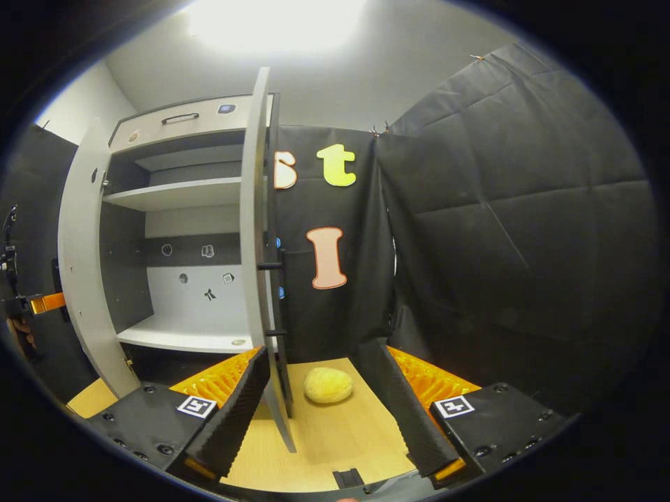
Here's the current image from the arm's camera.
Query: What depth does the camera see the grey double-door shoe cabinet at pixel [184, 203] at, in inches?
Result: 22
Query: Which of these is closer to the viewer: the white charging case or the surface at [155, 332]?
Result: Not in frame.
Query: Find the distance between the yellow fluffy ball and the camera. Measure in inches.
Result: 24
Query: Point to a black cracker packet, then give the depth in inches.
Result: Not in frame.
